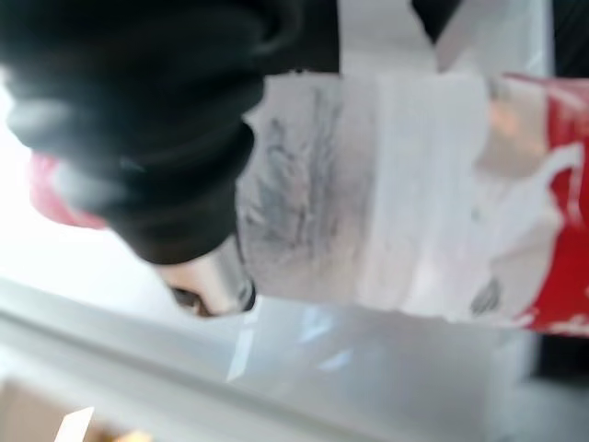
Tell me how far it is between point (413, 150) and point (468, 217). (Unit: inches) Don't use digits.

one inch

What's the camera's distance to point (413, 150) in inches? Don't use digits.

three inches

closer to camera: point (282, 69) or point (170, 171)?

point (170, 171)

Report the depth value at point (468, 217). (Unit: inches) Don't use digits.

three inches

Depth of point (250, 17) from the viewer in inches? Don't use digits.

two inches

